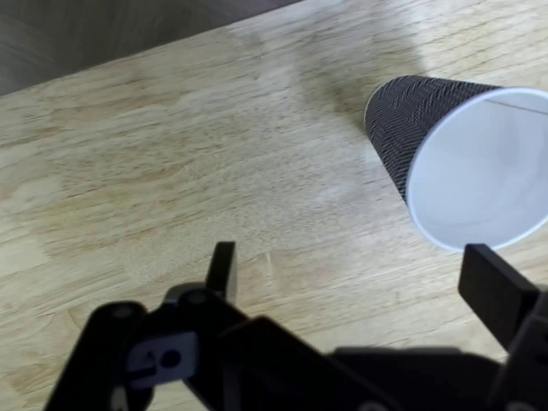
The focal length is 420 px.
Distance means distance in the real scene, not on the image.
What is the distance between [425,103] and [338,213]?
6.17 inches

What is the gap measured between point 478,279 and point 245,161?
223 millimetres

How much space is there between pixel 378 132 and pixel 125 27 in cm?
88.4

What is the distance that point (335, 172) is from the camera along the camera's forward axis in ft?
1.148

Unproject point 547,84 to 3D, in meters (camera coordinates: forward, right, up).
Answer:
(0.333, 0.216, 0.095)

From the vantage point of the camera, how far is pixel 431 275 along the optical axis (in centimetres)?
40.7

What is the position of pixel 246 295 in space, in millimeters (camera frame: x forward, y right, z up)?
(400, -27, -87)

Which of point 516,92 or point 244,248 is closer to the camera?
point 516,92

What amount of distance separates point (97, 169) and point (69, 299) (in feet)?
0.441

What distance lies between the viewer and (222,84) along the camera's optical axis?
0.312 meters

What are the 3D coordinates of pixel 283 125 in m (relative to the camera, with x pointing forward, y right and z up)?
(0.329, 0.008, 0.063)

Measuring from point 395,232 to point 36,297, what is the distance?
1.090ft

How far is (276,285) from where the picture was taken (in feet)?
1.303

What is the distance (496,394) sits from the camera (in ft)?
0.243

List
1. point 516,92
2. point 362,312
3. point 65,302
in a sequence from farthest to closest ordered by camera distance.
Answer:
point 362,312 → point 65,302 → point 516,92

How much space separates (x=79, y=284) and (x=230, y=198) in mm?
162

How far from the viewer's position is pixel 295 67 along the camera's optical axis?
31.1 centimetres

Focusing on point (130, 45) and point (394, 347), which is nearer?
point (394, 347)

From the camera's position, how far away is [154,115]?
1.042 feet

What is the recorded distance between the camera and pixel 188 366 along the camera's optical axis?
0.116 meters

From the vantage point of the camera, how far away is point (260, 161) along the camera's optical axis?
1.117 ft

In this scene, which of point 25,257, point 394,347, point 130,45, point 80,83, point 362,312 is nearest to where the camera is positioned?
point 80,83
